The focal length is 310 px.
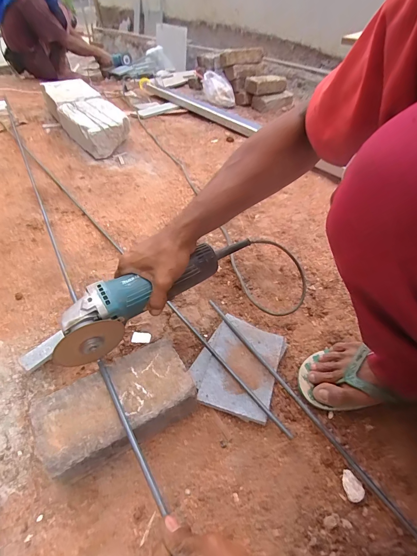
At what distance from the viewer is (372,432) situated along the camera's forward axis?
451 millimetres

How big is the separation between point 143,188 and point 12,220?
36.9 centimetres

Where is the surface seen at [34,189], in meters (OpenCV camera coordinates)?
(-0.519, -0.264, 0.914)

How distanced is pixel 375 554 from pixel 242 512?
16.2 centimetres

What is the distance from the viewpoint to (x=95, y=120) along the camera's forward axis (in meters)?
1.071

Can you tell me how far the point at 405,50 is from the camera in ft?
0.747

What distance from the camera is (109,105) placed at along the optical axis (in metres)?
1.176

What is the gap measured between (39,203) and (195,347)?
64.8cm

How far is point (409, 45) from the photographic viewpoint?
22.4 centimetres

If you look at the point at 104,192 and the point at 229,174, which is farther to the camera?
the point at 104,192

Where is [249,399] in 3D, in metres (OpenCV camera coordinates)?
(0.065, 0.189, 0.476)

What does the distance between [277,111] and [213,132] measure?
1.423 ft

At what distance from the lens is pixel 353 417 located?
468 mm

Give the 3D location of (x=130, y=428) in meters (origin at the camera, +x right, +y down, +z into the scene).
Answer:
(-0.102, 0.197, 0.399)

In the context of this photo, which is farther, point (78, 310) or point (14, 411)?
point (14, 411)

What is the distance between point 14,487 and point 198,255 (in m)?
0.414

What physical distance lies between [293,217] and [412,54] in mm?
662

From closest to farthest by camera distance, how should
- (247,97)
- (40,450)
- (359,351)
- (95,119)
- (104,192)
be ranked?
(40,450), (359,351), (104,192), (95,119), (247,97)

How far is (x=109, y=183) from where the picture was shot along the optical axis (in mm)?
968

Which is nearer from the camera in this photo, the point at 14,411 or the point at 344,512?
the point at 344,512

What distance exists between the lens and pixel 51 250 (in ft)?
2.358

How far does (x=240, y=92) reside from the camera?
154.2 centimetres

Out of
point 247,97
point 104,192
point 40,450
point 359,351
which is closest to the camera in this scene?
point 40,450
